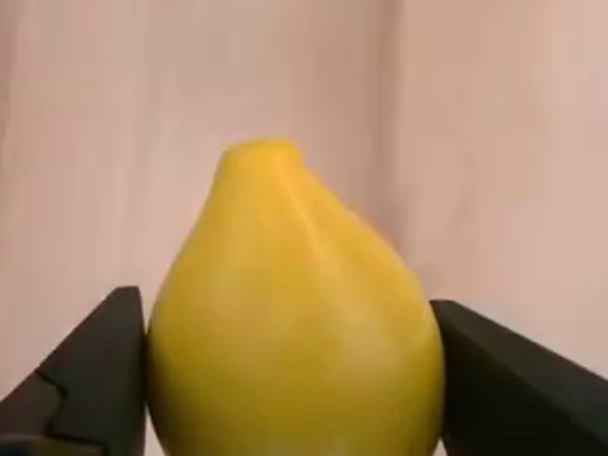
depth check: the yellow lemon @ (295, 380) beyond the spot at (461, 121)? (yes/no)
no
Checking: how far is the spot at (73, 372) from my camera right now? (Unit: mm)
The depth is 75 millimeters.
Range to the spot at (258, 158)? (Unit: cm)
Its depth is about 9.4 centimeters.
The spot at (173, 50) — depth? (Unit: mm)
It's roughly 213 millimeters from the lens.
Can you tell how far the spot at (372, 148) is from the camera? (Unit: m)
Its depth is about 0.208 meters.
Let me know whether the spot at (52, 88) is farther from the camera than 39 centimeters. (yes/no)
no
